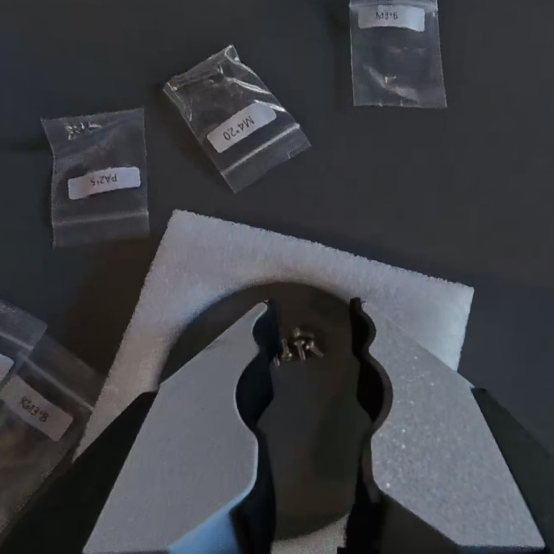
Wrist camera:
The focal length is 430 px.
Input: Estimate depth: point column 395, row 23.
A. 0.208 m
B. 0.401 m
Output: A.
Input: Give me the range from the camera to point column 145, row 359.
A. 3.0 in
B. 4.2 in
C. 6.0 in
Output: C.
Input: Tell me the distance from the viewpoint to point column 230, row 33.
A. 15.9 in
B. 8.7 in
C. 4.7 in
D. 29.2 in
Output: B.
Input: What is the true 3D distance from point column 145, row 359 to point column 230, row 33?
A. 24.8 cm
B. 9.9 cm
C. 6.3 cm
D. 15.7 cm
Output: D.
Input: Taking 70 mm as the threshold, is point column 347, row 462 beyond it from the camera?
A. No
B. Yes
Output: B.
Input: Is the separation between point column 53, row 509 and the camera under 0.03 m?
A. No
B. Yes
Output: A.
